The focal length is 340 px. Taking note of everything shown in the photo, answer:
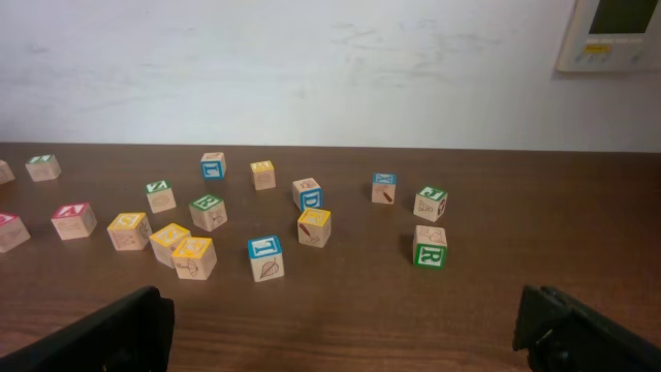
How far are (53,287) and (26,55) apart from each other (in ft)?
1.589

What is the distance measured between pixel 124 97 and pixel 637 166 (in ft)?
2.940

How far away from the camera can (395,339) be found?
276mm

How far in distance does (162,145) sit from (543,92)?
0.697 metres

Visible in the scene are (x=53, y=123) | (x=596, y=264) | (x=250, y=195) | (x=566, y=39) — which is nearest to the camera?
(x=596, y=264)

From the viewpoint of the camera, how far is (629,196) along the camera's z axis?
0.465 m

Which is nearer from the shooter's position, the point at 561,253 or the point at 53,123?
the point at 561,253

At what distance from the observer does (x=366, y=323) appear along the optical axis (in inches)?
11.38

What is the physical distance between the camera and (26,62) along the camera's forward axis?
58.7 centimetres

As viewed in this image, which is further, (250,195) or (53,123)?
(53,123)

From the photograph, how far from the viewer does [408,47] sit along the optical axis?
1.777 feet

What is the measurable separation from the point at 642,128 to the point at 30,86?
109.9cm

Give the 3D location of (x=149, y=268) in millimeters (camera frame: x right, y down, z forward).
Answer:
(-189, 88, 353)

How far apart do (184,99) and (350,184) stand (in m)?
0.347

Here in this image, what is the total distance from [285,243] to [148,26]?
441 millimetres

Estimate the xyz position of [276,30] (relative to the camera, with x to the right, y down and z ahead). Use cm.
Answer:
(-8.3, -25.0, 54.0)

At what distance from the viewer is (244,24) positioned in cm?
53.9

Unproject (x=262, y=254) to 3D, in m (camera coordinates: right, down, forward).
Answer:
(-0.062, 0.067, 0.323)

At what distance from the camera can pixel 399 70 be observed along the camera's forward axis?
0.561m

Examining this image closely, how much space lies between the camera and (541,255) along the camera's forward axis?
36.3 cm

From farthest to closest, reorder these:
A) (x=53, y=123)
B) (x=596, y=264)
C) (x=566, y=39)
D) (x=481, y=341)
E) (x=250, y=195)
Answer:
(x=53, y=123) > (x=566, y=39) > (x=250, y=195) > (x=596, y=264) > (x=481, y=341)

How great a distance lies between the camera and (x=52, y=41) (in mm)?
567
